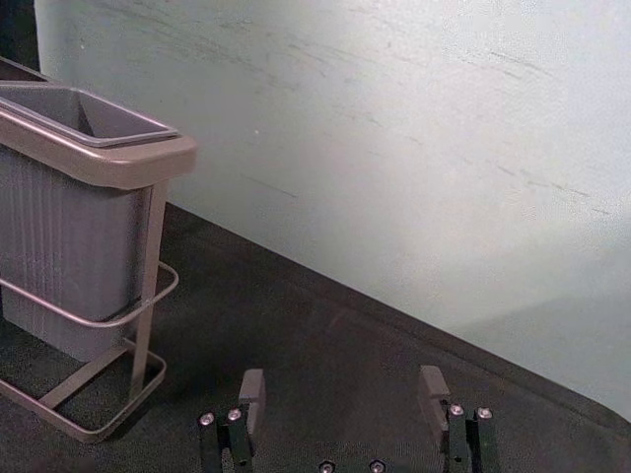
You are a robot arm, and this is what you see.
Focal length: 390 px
**Question:** Between the spot at pixel (284, 236) and the spot at pixel (504, 56), how far is it? Use centimeters. Return JSON.
**Answer:** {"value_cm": 48.0}

**Question:** Which of the two, the spot at pixel (423, 418) or the spot at pixel (140, 347), is further from the camera? Return JSON.
**Answer:** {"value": "spot at pixel (423, 418)"}

**Question:** Check if the spot at pixel (284, 236) is closer to camera than the spot at pixel (504, 56). Return JSON.
**Answer:** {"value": false}

